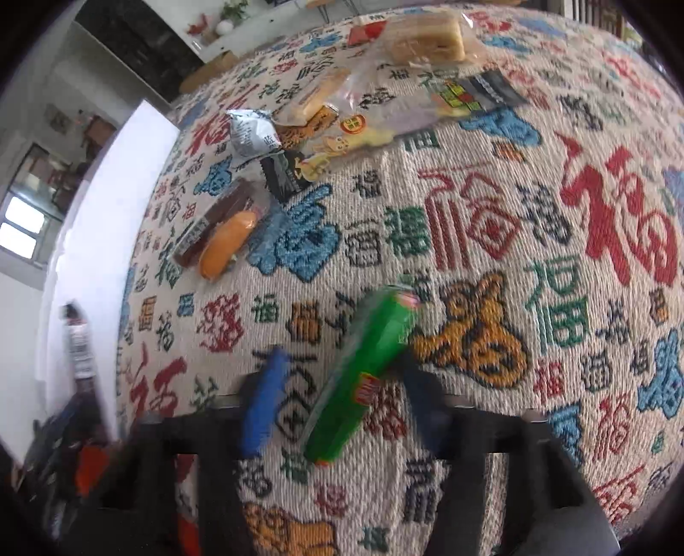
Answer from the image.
[request] which is deeper the orange bun at (226, 243) or the green sausage stick at (364, 377)
[reply] the orange bun
[request] depth of the brown bar at (213, 218)
I need it in cm. Roughly is fine.
[reply] 20 centimetres
[request] farther from camera: point (442, 249) or the black packet at (284, 175)?
[reply] the black packet at (284, 175)
[request] Work out how far the silver packet at (250, 132) is from the camera's viewpoint. I need it in cm. Roughly is fine.
[reply] 20 centimetres
[request] Work out whether point (382, 131) or point (398, 473) is the more distant one.
[reply] point (382, 131)
[request] Tell me the distance from the camera to point (523, 203). I need it in cm. Roughly is fine.
[reply] 12 centimetres
[request] Along the viewing direction, how far away is point (316, 299)? I need it in cm. Roughly is fine.
[reply] 15 centimetres
